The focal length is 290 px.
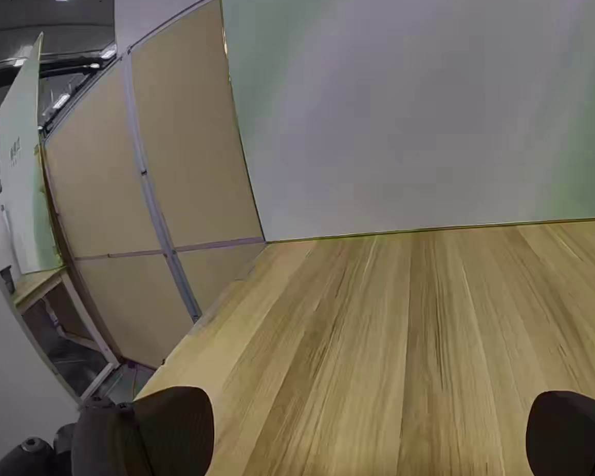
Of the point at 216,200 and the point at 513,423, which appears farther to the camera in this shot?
the point at 216,200

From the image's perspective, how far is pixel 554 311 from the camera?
25.9 centimetres

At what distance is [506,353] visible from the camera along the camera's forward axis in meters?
0.242

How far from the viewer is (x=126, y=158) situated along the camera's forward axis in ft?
2.871

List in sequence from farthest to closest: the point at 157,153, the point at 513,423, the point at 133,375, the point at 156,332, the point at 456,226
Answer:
1. the point at 133,375
2. the point at 156,332
3. the point at 157,153
4. the point at 456,226
5. the point at 513,423

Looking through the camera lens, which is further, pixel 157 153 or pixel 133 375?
pixel 133 375

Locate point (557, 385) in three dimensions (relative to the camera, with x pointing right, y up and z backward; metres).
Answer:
(0.241, -0.146, -0.177)

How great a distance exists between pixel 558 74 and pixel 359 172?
47.2 cm

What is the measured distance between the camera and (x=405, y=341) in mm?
317

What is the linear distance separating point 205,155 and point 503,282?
724 mm

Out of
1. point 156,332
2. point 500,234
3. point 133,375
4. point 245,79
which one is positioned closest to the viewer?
point 500,234

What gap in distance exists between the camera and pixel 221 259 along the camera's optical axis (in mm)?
848

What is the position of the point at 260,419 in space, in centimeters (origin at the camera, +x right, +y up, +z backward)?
(-4.9, -18.9, -27.4)

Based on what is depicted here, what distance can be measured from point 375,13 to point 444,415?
666 mm

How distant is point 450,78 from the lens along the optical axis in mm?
451

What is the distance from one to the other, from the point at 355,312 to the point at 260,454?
0.761ft

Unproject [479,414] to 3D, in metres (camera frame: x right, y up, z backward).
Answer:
(0.155, -0.163, -0.195)

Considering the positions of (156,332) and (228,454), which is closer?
(228,454)

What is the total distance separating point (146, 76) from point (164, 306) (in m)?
0.809

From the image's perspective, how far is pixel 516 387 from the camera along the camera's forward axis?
7.87 inches

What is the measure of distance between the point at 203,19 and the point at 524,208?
0.887 metres

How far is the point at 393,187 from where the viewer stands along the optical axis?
0.577 m

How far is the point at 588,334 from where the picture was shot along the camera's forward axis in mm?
203
